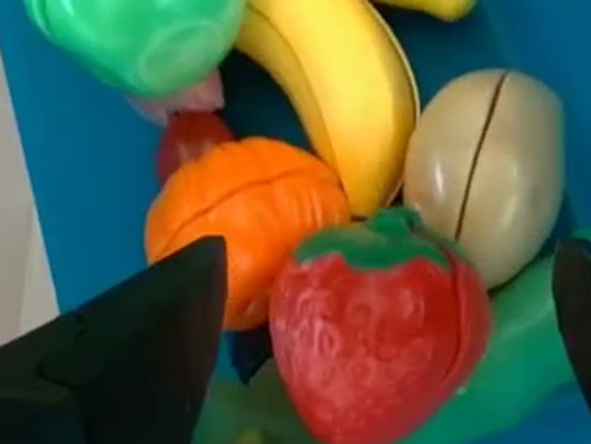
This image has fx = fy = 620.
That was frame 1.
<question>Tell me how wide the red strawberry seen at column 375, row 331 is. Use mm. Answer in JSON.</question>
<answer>{"value_mm": 42}</answer>
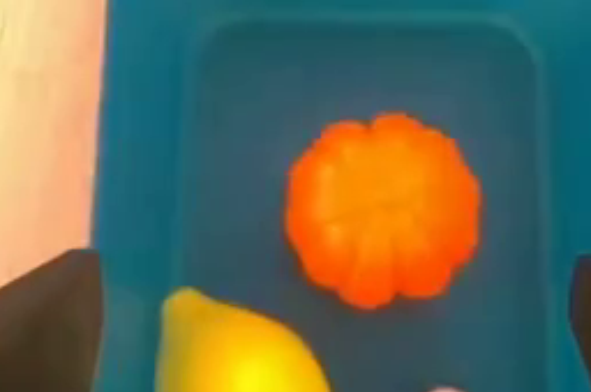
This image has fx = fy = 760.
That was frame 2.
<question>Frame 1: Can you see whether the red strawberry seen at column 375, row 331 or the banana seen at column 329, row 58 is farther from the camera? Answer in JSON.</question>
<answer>{"value": "banana"}</answer>
